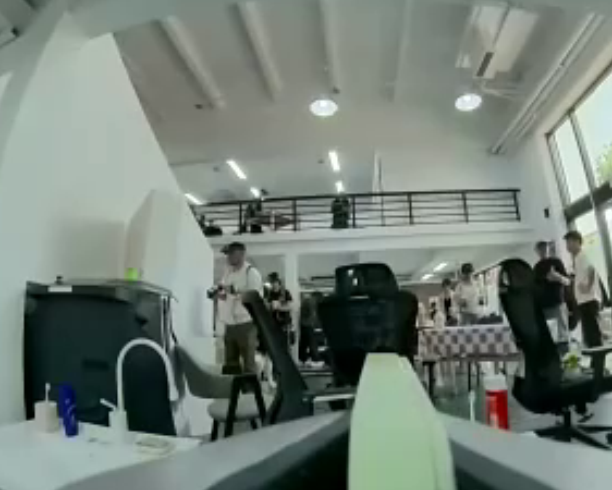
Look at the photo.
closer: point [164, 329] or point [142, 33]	point [164, 329]
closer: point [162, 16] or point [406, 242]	point [162, 16]
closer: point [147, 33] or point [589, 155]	point [589, 155]
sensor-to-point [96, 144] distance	8.7 ft
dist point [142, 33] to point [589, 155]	25.9 ft
